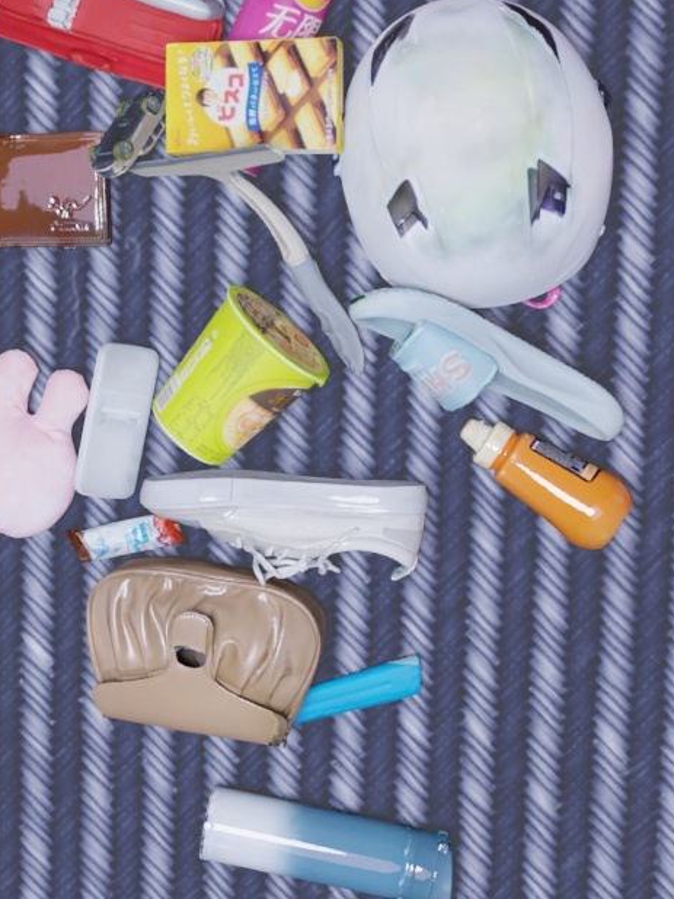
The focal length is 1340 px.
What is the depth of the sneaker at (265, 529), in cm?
112.8
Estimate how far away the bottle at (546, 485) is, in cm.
111.3
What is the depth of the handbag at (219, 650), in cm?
113.8
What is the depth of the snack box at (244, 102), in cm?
105.3
